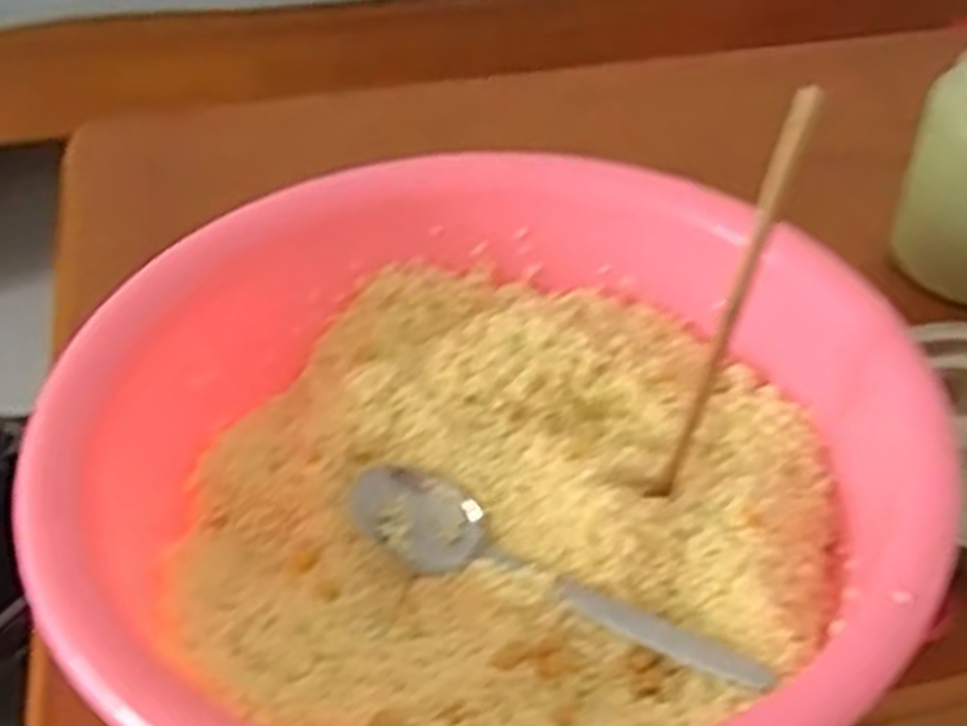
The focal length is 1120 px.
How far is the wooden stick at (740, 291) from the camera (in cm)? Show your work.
Edge pixels: (813, 85), (656, 496)
Actual span parallel to the image plane ≈ 17.2 cm
Span in the image = √((813 − 656)² + (496 − 85)²) = 440 px
Distance from the camera = focal length × actual span ÷ span in the image = 1120 × 17.2 ÷ 440 = 43.8 cm
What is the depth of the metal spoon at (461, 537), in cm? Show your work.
Edge pixels: (371, 466), (757, 690)
Actual span parallel to the image plane ≈ 18.4 cm
Span in the image = √((757 − 371)² + (690 − 466)²) = 446 px
Distance from the camera = focal length × actual span ÷ span in the image = 1120 × 18.4 ÷ 446 = 46.2 cm
